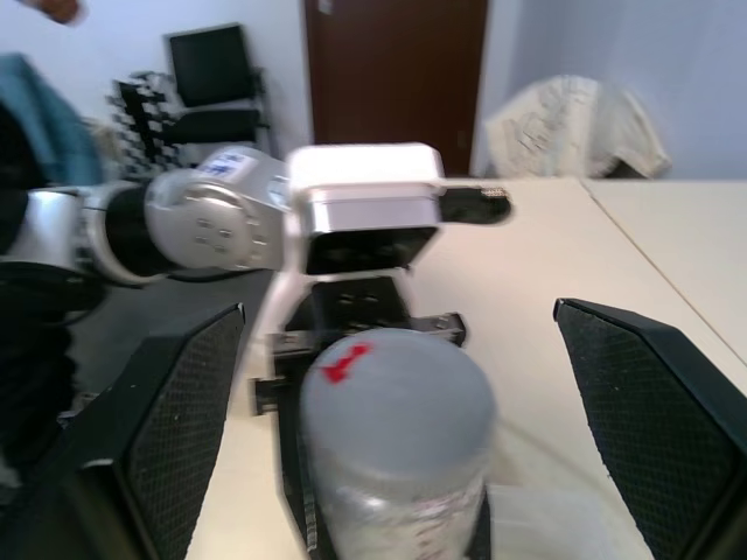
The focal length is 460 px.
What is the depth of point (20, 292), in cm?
26.2
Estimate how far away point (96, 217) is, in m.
0.266
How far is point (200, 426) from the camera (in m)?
0.075
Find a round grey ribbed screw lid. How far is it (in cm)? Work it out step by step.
Location: (398, 405)
Opposite edges: (301, 407), (495, 407)
Size in the image = 495 − 301 = 194 px
Physical size ≈ 4.2 cm
Distance = focal length × physical size ÷ size in the image = 460 × 4.2 ÷ 194 = 10.0 cm
